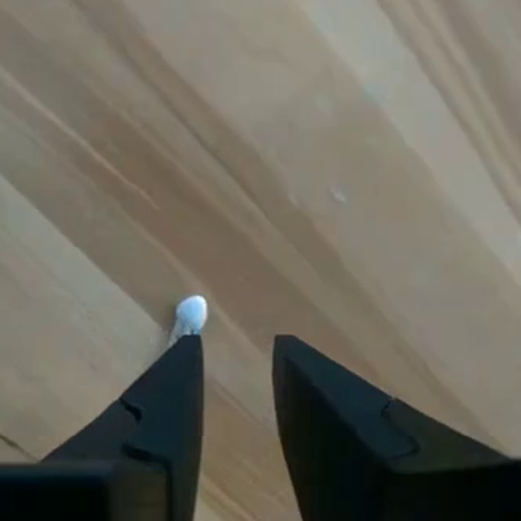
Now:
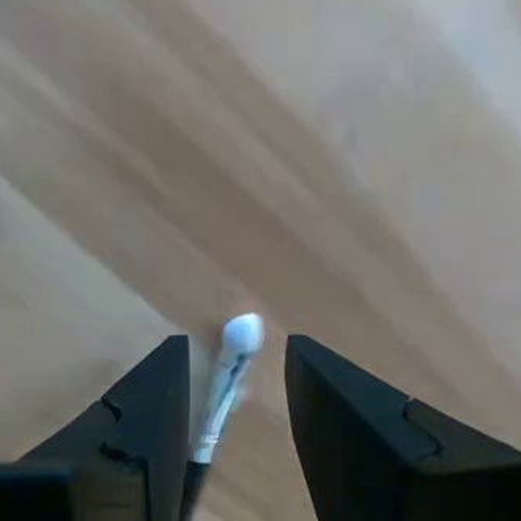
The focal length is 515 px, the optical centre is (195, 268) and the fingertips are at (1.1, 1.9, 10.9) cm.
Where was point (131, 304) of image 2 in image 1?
[103, 286]
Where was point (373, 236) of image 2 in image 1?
[301, 236]
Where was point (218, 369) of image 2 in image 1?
[171, 340]
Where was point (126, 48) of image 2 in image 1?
[106, 78]
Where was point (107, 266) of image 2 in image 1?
[84, 253]
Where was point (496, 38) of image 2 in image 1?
[401, 81]
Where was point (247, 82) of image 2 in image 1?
[202, 108]
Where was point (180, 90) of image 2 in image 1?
[148, 113]
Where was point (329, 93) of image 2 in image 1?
[267, 119]
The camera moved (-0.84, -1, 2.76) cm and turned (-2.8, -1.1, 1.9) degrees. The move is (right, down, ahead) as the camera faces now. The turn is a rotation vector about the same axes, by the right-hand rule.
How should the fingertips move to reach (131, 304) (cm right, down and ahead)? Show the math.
Match in image 1: (103, 286)
Lens distortion: small
With the camera's turn undone = (103, 286) rotated by (2.8, 1.1, -1.9) degrees = (113, 264)
Shift in y = 264 - 304 = -40 px
Pixels from centre = 264 - 268 = -4 px
Depth = (focal length · move down - pixels from centre · move ahead) / shift = (515 · (-1) - (-4) · 2.76) / (-40) = (-515 - (-11.04)) / (-40) = -503.96 / (-40) = 12.6 cm
Right of the camera = (x - centre x) · depth / focal length = (131 - 195) · 12.6 / 515 = -1.6 cm
Down from the camera = (y - centre y) · depth / focal length = (304 - 268) · 12.6 / 515 = 0.9 cm
From the fingertips = (right, down, depth) - fingertips = (-1.6, 0.9, 12.6) - (1.1, 1.9, 10.9) = (-2.7, -1.0, 1.7) cm
Between the fingers? no
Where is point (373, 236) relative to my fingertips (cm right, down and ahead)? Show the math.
Match in image 1: (301, 236)
Lens distortion: small
With the camera's turn undone = (301, 236) rotated by (2.8, 1.1, -1.9) degrees = (310, 207)
Shift in x = 310 - 373 = -63 px
Pixels from centre = 310 - 195 = 115 px
Depth = (focal length · move right - pixels from centre · move ahead) / shift = (515 · (-0.84) - 115 · 2.76) / (-63) = (-432.6 - 317.4) / (-63) = -750 / (-63) = 11.9 cm
Right of the camera = (x - centre x) · depth / focal length = (373 - 195) · 11.9 / 515 = 4.1 cm
Down from the camera = (y - centre y) · depth / focal length = (236 - 268) · 11.9 / 515 = -0.7 cm
From the fingertips = (right, down, depth) - fingertips = (4.1, -0.7, 11.9) - (1.1, 1.9, 10.9) = (3.0, -2.6, 1.0) cm
Between the fingers? no
